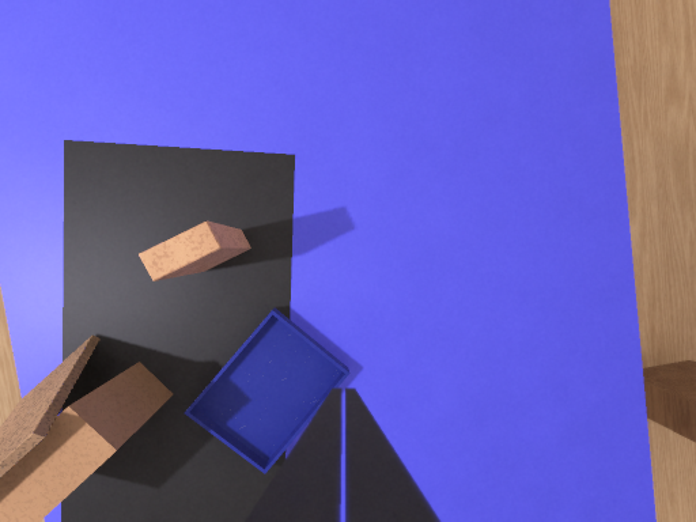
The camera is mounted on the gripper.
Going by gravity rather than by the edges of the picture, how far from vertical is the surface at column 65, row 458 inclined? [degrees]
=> 90
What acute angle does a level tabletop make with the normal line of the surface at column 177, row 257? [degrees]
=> 90
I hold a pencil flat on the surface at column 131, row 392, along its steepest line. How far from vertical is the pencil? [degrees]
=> 0
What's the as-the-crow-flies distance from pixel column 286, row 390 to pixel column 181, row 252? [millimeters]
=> 171
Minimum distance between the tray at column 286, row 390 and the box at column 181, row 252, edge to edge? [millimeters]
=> 59
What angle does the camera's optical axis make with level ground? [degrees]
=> 84
